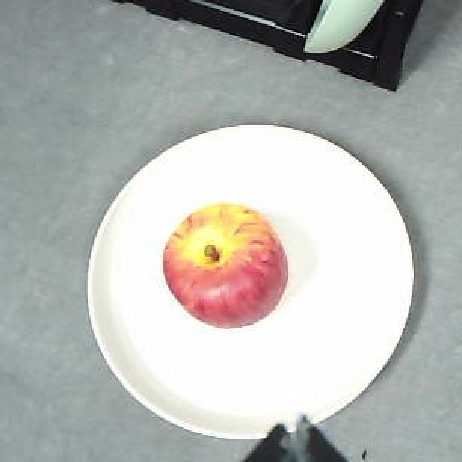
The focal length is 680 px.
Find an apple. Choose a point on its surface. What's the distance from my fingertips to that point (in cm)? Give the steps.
Where the fingertips would meet: pixel (301, 438), depth ≈ 13.4 cm
Apple: pixel (225, 264), depth ≈ 38.4 cm
Forward = object depth - fingertip depth = 38.4 - 13.4 = 25.0 cm
Right of the fingertips ≈ -4.3 cm
Down from the fingertips ≈ -5.0 cm
Total distance = sqrt(forward^2 + right^2 + down^2) = sqrt(25.0^2 + (-4.3)^2 + (-5.0)^2) = 25.9 cm
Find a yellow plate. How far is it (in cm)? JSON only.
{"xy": [351, 326], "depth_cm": 43.4}
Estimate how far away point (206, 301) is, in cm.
38.6
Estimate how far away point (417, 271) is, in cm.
44.1
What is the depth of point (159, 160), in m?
0.443
